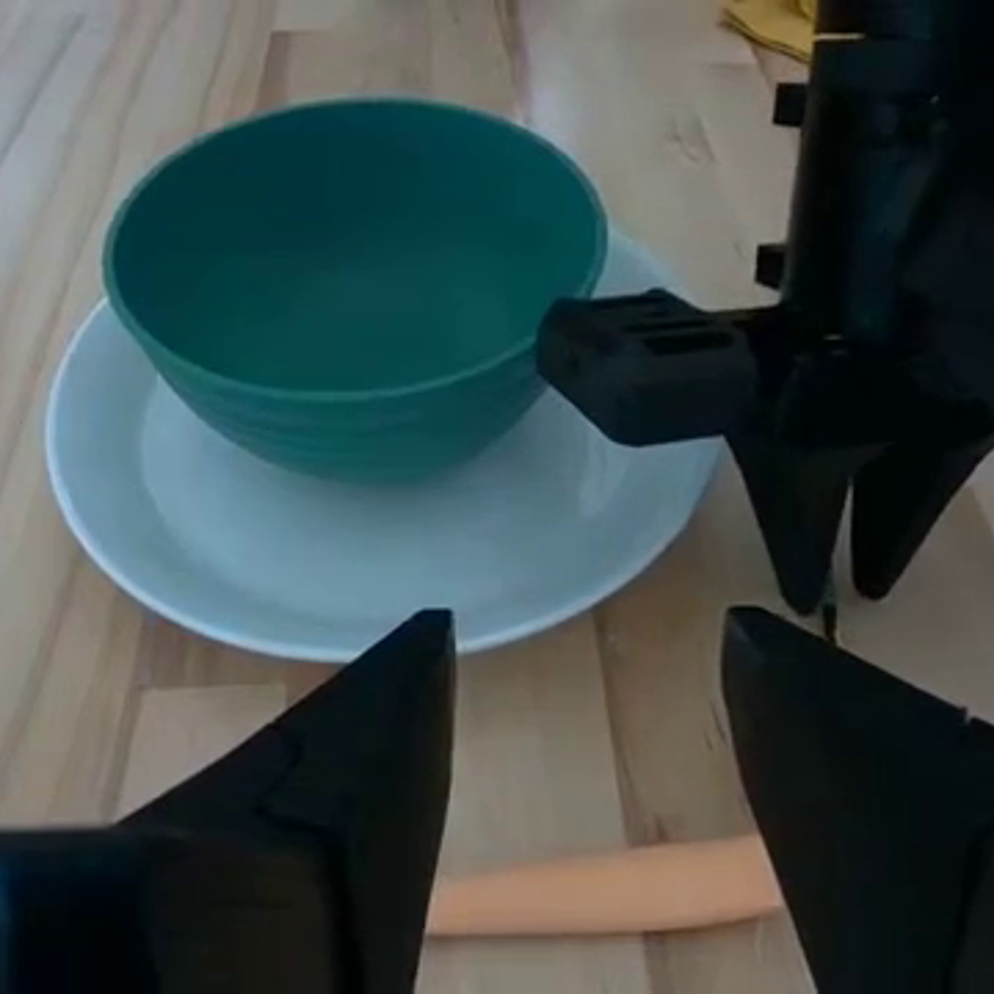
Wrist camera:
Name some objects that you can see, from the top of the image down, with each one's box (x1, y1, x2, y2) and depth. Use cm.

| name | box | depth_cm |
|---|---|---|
| green bowl | [105, 99, 607, 483] | 33.1 |
| white plate | [44, 304, 721, 663] | 28.3 |
| orange handle | [428, 834, 784, 936] | 21.7 |

